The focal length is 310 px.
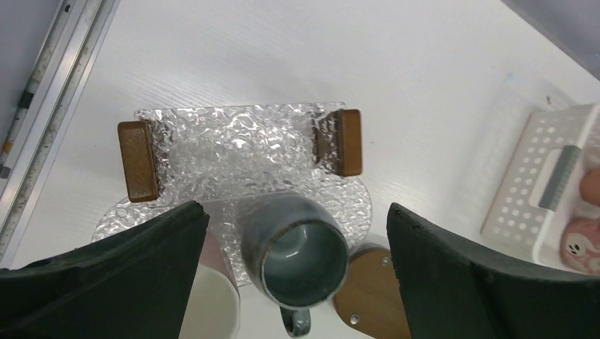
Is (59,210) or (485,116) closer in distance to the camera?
(59,210)

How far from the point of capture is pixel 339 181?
0.354 meters

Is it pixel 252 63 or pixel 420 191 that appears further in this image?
pixel 420 191

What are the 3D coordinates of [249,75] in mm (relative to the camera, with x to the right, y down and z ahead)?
(-55, -99, 310)

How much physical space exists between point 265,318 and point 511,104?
0.427 m

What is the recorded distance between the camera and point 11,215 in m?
0.270

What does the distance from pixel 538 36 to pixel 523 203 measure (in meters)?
0.234

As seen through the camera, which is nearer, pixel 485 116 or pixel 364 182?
pixel 364 182

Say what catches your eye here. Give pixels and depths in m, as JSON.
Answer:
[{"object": "green mug", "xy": [304, 258], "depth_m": 0.319}]

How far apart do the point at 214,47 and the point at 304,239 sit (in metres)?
0.214

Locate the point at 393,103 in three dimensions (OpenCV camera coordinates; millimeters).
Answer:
(106, -83, 364)

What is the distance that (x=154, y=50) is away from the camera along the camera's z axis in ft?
0.925

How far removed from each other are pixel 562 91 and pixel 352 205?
0.369 metres

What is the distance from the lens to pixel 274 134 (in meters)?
0.324

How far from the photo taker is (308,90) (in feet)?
1.085

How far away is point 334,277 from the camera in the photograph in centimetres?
27.7

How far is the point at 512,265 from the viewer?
75 mm

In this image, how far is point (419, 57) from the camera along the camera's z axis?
36.6cm
